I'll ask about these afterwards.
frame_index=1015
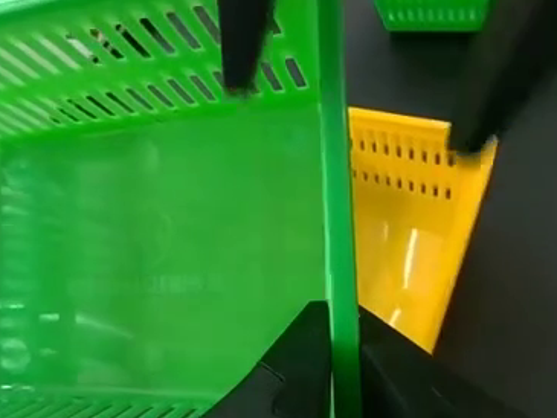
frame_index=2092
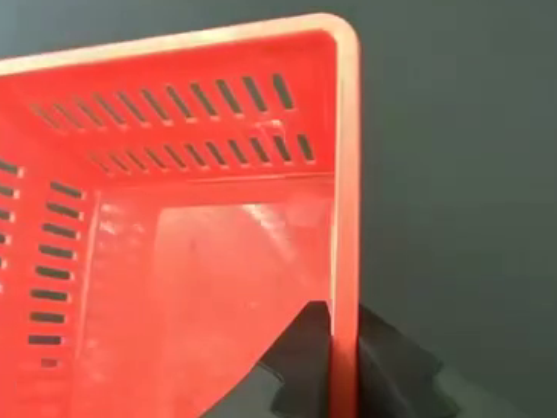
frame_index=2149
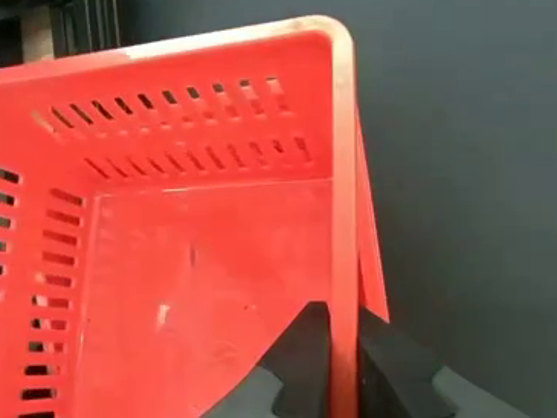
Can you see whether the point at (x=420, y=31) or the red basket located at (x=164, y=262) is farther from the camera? The point at (x=420, y=31).
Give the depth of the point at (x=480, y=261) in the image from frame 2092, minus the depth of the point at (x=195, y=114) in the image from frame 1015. 9.4 centimeters.
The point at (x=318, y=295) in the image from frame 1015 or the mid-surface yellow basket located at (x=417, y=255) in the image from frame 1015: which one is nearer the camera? The point at (x=318, y=295) in the image from frame 1015.
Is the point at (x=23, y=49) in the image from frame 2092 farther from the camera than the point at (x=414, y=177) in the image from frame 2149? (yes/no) Yes.
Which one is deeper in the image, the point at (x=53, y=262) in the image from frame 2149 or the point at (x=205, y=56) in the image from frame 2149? The point at (x=53, y=262) in the image from frame 2149.
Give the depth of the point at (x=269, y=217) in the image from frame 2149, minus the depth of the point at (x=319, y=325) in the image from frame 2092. 9.3 centimeters.
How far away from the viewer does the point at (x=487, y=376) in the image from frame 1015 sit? Approximately 26.1 centimeters.
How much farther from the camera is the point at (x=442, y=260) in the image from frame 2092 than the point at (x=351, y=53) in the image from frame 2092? Approximately 18.0 centimeters.
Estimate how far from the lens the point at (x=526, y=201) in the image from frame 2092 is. Approximately 27.9 centimeters.
